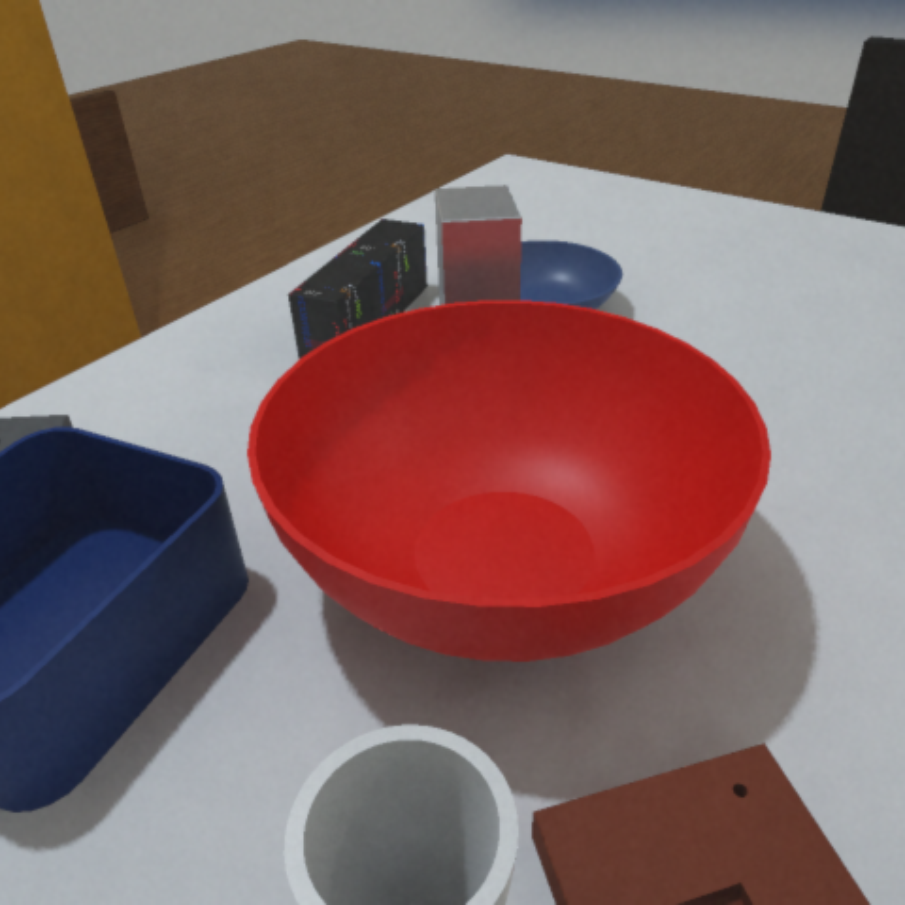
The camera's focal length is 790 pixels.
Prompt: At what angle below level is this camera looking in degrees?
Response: 37

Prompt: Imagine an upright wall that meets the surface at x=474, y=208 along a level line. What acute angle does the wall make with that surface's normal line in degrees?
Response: 0

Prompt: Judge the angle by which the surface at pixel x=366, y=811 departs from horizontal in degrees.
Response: 83

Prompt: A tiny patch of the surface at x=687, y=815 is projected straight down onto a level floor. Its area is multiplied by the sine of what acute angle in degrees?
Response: 90

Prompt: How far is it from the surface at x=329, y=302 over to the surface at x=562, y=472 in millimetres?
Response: 171

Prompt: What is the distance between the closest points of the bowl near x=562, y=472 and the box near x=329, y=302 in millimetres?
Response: 86

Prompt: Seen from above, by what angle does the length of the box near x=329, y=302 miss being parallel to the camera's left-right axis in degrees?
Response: 68

